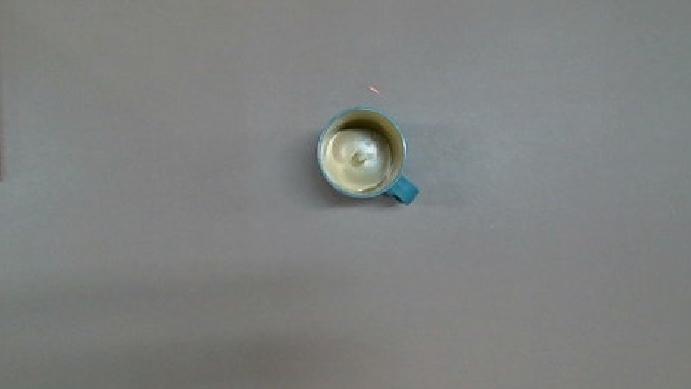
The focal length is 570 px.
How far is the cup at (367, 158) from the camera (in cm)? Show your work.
True size ≈ 8.9 cm
Edge pixels: (321, 170), (405, 149)
Size in the image = √((405 - 321)² + (170 - 149)²) = 87 px
Depth = focal length × true size / size in the image = 570 × 8.9 / 87 = 58.3 cm
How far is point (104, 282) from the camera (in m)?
0.620
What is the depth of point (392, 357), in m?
0.629
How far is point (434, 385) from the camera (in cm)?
63.1
